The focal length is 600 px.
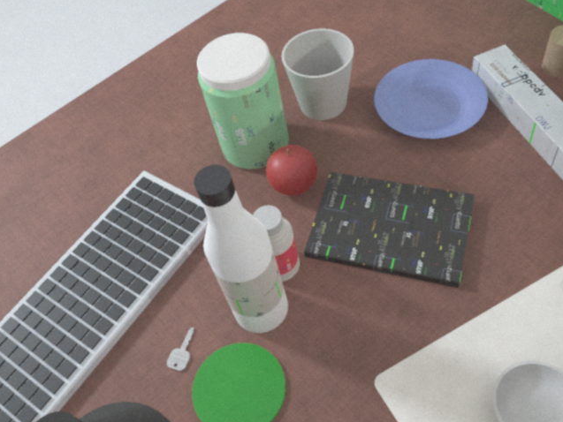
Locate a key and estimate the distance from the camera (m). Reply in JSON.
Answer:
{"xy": [180, 354], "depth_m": 0.638}

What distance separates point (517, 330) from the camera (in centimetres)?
60.5

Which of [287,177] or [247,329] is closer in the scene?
[247,329]

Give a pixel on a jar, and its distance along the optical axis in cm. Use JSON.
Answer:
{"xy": [243, 98], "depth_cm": 66.7}

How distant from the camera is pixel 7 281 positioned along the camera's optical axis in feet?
2.386

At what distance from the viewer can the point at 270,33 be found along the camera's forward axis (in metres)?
0.924

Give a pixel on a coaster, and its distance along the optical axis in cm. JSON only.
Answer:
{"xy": [239, 386], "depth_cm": 60.8}

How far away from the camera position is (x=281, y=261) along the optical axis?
0.640 meters

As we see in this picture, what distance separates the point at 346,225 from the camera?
0.692 meters

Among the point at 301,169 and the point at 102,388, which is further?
the point at 301,169

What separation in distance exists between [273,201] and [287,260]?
0.116m

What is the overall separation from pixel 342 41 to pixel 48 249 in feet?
1.492

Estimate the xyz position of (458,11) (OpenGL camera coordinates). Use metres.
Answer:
(0.263, 0.296, -0.893)

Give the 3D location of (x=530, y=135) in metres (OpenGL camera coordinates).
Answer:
(0.302, 0.092, -0.727)

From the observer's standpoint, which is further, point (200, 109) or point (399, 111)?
point (200, 109)

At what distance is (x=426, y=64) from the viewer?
0.815m

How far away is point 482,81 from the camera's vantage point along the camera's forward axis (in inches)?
31.00

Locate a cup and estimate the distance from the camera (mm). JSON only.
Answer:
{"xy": [317, 61], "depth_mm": 809}

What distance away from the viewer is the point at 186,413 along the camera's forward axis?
0.604m

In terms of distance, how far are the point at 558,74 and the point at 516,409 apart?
0.453m

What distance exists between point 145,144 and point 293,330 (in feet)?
1.153
